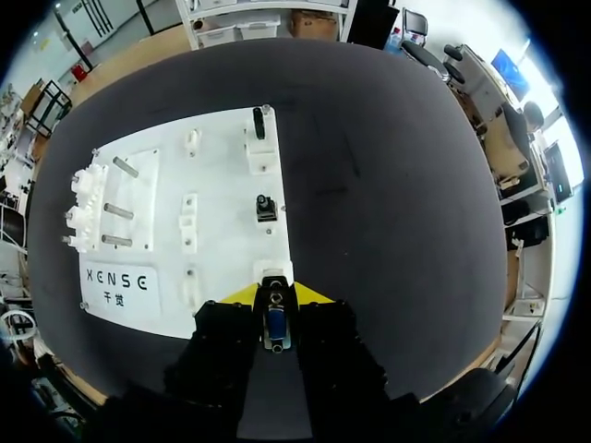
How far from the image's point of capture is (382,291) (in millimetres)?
176

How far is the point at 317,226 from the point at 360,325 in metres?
0.115

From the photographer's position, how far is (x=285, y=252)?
175 mm

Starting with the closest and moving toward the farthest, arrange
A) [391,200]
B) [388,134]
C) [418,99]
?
[391,200] < [388,134] < [418,99]

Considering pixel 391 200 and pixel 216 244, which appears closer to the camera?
pixel 216 244

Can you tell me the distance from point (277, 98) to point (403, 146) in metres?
0.179

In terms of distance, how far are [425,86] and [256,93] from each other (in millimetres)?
350

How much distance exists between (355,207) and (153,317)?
0.807 ft

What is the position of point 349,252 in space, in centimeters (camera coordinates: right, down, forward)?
(6.4, 3.7, 18.4)

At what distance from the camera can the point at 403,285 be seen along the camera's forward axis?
17.8cm

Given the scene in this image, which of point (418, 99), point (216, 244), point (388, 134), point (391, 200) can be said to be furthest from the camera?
point (418, 99)

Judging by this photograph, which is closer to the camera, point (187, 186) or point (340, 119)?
point (187, 186)

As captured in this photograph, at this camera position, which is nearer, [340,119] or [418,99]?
[340,119]

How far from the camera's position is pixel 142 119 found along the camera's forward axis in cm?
21.2

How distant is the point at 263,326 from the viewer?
90 mm

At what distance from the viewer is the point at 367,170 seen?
0.671ft

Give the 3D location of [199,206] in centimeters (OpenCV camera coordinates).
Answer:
(-8.4, -0.9, 18.0)

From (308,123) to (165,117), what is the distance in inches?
7.79

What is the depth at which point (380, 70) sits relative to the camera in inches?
10.05

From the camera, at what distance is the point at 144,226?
0.548 feet

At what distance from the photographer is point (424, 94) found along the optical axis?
0.250m

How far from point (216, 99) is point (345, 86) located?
18.8cm

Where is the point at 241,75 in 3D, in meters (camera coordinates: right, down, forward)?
(-0.065, -0.211, 0.233)
